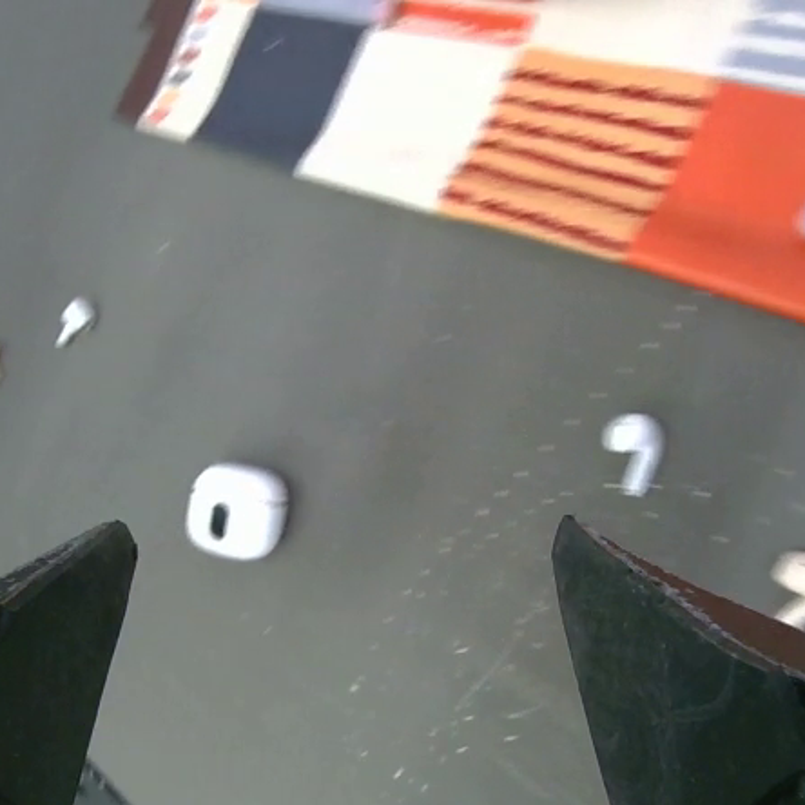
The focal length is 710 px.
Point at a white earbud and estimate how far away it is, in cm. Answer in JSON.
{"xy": [633, 434], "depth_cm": 27.5}
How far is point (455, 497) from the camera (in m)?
0.318
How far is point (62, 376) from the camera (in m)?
0.463
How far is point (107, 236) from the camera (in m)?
0.461
